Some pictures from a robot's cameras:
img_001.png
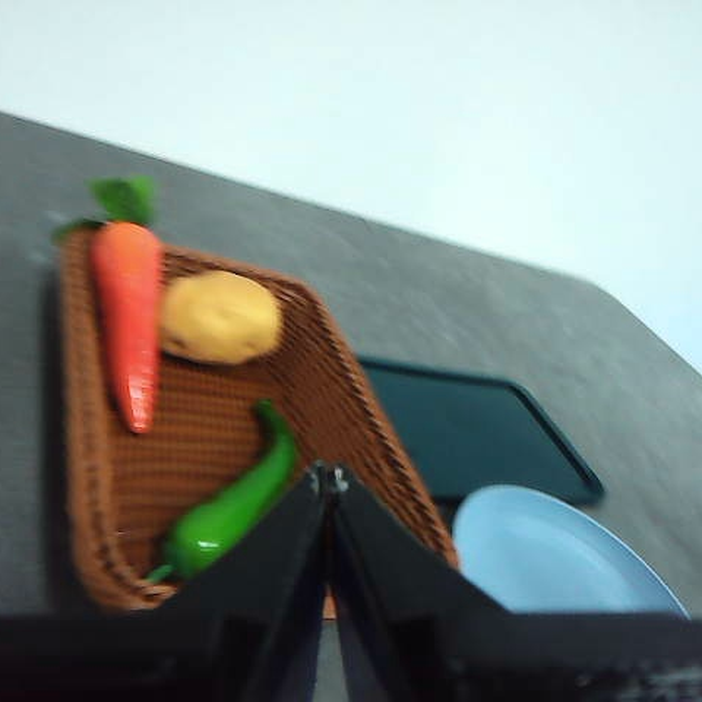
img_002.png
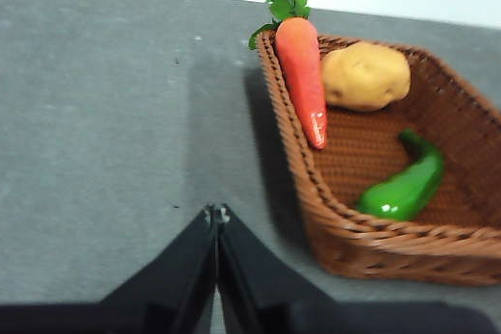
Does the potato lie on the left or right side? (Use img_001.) Left
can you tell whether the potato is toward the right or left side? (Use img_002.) Right
